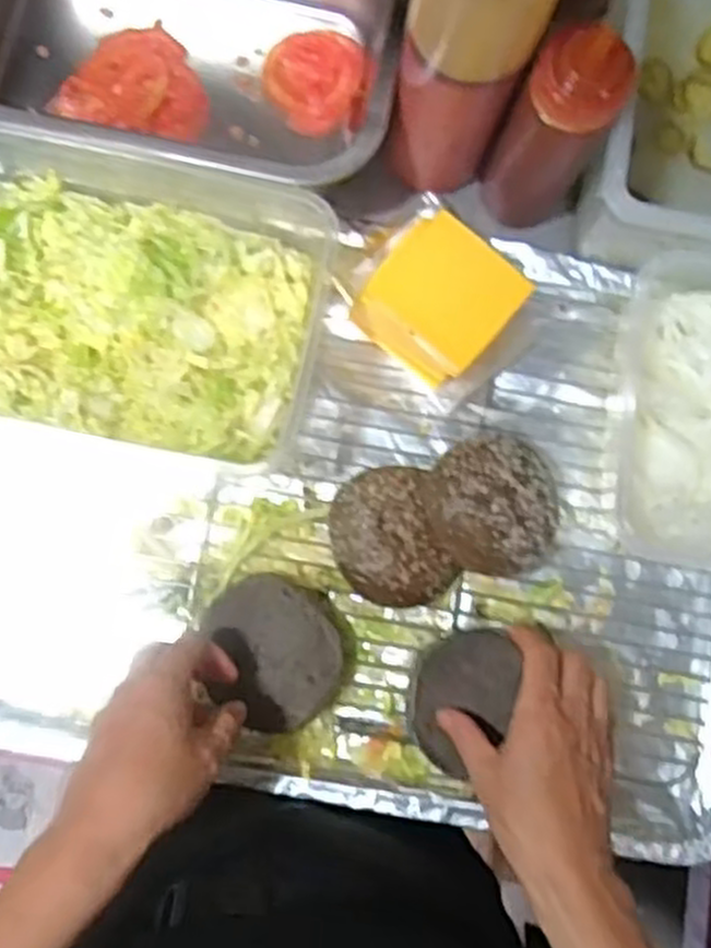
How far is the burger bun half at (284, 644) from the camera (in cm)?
55.4
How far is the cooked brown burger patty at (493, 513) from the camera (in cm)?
56.2
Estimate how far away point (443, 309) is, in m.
0.56
